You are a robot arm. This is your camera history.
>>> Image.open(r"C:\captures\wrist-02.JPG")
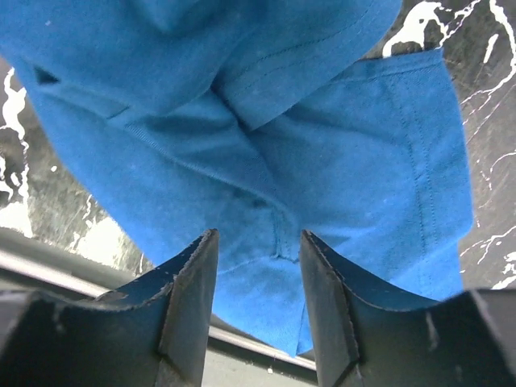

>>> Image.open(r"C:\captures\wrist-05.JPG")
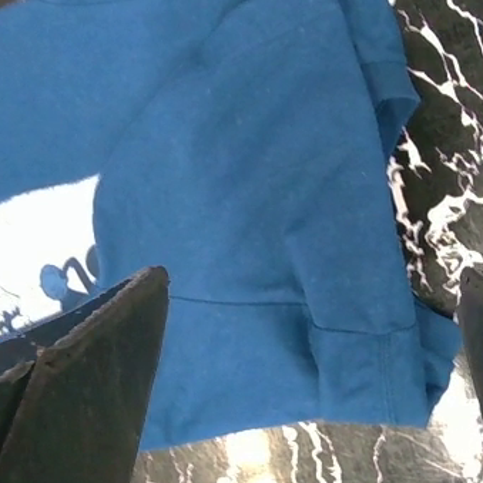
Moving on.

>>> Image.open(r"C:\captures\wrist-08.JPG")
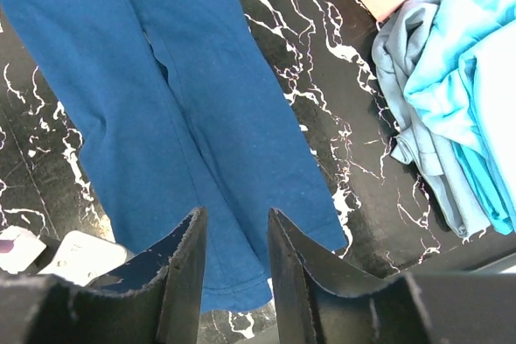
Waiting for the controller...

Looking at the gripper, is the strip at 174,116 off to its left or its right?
Left
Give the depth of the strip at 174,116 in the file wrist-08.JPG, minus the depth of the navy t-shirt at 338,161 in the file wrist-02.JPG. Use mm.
161 millimeters
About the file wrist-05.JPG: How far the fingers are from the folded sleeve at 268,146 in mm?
Approximately 181 millimeters
